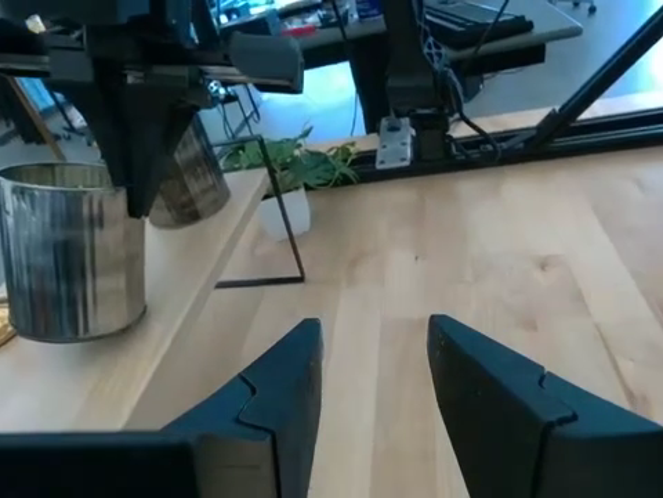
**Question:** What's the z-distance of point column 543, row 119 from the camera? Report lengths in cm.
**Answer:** 59.5 cm

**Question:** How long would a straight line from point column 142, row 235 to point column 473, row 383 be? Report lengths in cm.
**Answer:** 25.1 cm

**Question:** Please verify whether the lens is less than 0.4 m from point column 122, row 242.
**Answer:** Yes

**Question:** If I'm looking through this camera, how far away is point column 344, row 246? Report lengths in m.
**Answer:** 0.554 m

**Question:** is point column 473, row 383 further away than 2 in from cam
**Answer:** Yes

